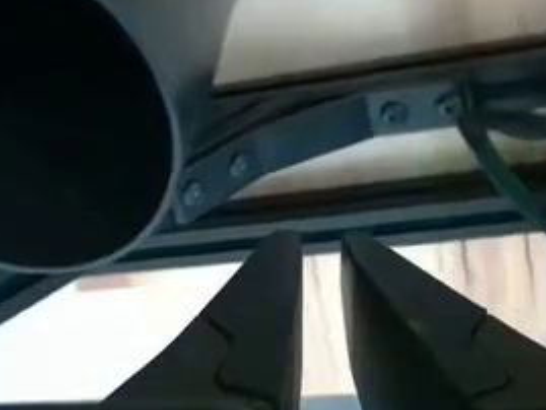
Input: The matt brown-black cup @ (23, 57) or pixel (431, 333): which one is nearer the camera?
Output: Pixel (431, 333) is closer to the camera.
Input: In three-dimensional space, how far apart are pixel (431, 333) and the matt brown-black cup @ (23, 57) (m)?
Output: I get 0.153 metres.
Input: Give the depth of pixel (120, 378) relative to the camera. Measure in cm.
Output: Maybe 37.2 centimetres.
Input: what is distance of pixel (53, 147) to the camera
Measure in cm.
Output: About 17.5 centimetres.
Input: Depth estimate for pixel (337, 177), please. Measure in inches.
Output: 11.0 inches, roughly.
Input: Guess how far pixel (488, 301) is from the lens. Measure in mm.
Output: 309 millimetres or so.
